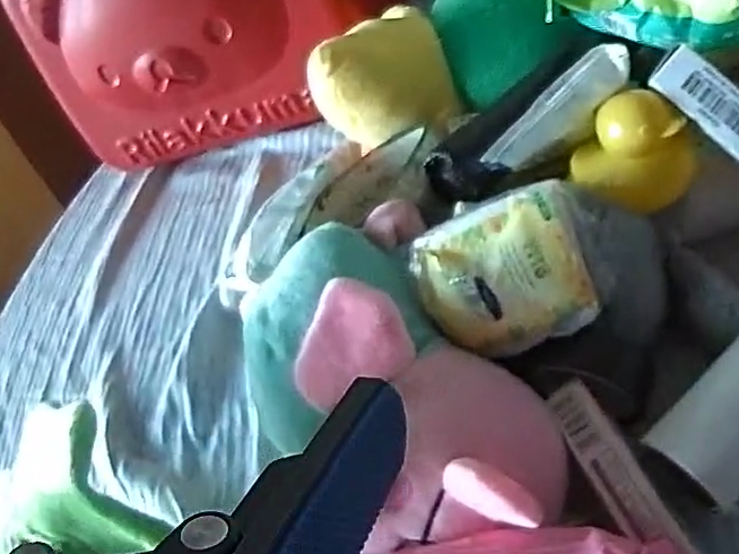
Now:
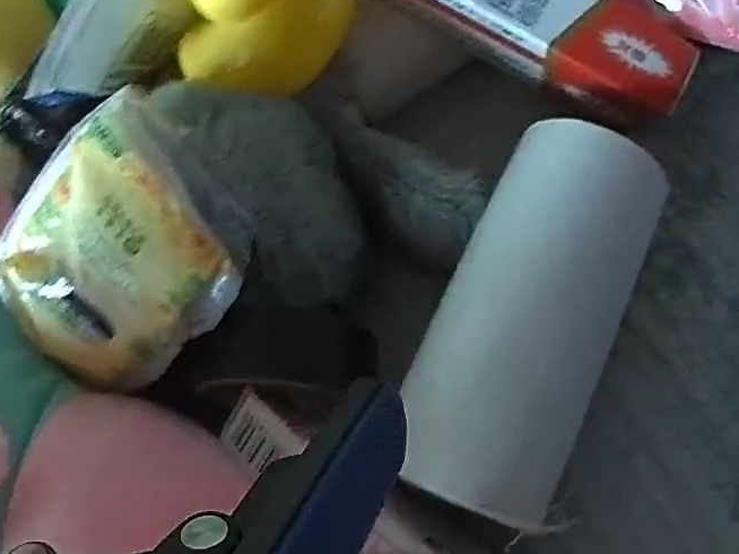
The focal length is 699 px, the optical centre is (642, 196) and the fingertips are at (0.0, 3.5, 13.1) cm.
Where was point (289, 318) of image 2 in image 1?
[613, 344]
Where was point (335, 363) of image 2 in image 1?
[629, 379]
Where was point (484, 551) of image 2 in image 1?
[683, 518]
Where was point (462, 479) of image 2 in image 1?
[699, 460]
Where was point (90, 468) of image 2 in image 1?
[457, 391]
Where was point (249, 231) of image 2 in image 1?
[611, 287]
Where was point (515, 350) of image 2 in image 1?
out of view
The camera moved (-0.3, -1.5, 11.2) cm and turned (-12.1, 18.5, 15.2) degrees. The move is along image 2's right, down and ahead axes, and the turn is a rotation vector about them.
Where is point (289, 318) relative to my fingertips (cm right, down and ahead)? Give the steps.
Match in image 1: (613, 344)
Lens distortion: too large to triangulate
Depth ≈ 15.3 cm
Right of the camera ≈ -8.6 cm
Down from the camera ≈ 3.0 cm
From the fingertips = (right, down, depth) - fingertips = (-8.6, 3.0, 15.3) - (0.0, 3.5, 13.1) = (-8.6, -0.5, 2.2) cm
Would closing now pinch that exact spot? no
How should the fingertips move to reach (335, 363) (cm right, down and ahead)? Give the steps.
Match in image 1: (629, 379)
Lens distortion: too large to triangulate
Depth ≈ 16.0 cm
Right of the camera ≈ -7.7 cm
Down from the camera ≈ 4.2 cm
From the fingertips = (right, down, depth) - fingertips = (-7.7, 4.2, 16.0) - (0.0, 3.5, 13.1) = (-7.7, 0.7, 2.9) cm
Would closing now pinch that exact spot? no
